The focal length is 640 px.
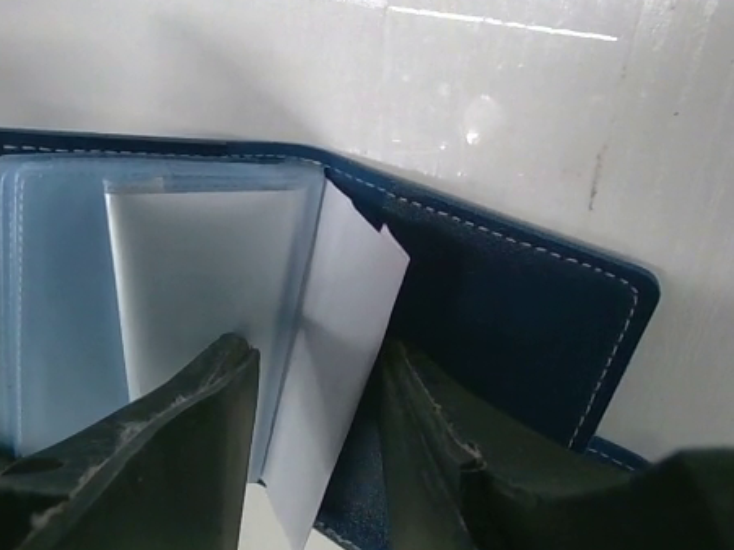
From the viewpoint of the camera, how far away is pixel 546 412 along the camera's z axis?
146 millimetres

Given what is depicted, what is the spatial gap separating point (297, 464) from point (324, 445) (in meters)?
0.014

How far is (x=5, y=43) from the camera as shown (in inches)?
6.78

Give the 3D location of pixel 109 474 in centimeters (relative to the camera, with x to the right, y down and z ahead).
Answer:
(-2.7, 2.1, 6.6)

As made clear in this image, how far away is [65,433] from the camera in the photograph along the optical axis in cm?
12.9

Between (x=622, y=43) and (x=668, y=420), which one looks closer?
(x=622, y=43)

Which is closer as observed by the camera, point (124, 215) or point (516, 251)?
point (124, 215)

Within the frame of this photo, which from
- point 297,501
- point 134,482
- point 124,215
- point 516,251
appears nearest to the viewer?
point 134,482

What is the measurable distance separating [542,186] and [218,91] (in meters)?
0.080

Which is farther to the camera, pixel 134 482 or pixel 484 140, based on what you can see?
pixel 484 140

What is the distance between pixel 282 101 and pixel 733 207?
9.8 cm

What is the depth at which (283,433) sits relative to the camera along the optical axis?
0.163m

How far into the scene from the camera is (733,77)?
12.0 centimetres

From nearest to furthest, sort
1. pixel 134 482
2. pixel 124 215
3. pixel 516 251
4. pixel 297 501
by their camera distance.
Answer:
pixel 134 482, pixel 124 215, pixel 516 251, pixel 297 501

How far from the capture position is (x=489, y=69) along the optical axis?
5.22 inches

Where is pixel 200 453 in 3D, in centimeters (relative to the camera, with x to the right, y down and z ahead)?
(-2.3, 2.5, 8.7)

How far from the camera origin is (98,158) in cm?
11.6

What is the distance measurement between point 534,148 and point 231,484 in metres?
0.089

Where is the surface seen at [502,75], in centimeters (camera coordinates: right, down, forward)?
(2.8, -4.1, 13.2)

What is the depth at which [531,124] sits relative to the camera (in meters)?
0.133

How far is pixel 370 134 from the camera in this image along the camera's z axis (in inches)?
5.73

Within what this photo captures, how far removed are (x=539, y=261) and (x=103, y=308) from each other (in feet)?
0.295

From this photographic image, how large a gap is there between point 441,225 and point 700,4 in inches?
2.47
